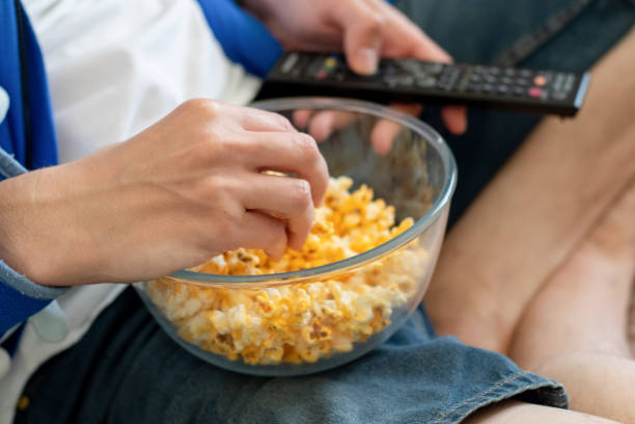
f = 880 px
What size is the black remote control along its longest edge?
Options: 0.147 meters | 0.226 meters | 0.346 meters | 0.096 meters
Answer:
0.226 meters
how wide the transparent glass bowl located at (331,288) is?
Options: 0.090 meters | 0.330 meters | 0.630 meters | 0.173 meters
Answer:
0.173 meters
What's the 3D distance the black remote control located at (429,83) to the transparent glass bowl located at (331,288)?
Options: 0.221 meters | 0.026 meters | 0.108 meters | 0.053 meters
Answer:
0.221 meters
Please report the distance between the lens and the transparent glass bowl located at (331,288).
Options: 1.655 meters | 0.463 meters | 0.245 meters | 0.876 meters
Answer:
0.463 meters
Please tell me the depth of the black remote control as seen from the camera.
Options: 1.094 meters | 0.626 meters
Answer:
0.626 meters
